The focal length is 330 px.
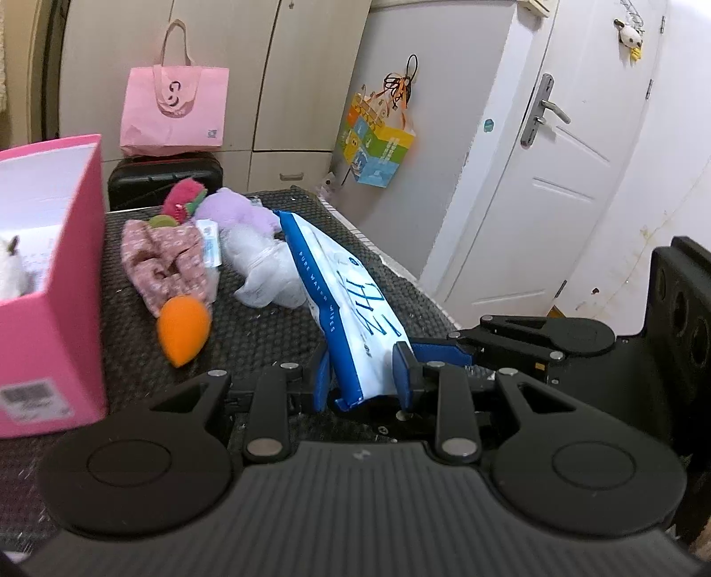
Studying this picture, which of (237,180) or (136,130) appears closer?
(136,130)

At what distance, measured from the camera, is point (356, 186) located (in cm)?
120.6

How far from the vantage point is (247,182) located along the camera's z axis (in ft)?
3.833

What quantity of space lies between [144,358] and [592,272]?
1.698 metres

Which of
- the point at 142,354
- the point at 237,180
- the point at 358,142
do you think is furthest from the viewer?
the point at 237,180

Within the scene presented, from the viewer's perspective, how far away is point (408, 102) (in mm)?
899

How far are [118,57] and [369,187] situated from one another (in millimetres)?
966

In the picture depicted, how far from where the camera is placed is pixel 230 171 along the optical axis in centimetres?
109.6

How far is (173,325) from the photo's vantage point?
202 mm

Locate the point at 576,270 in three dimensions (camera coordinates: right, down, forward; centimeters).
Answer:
(107.7, -1.7, 139.1)

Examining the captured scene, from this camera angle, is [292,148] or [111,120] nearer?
[111,120]

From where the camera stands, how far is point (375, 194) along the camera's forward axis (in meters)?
1.106

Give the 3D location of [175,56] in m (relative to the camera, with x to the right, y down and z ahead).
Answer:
(-0.559, -0.664, 0.732)

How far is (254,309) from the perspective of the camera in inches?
11.06

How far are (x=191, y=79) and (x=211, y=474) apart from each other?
103.7cm

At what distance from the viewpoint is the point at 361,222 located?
1.201m

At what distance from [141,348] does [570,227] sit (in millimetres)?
1412

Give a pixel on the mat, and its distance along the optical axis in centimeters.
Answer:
[267,329], 26.6 centimeters
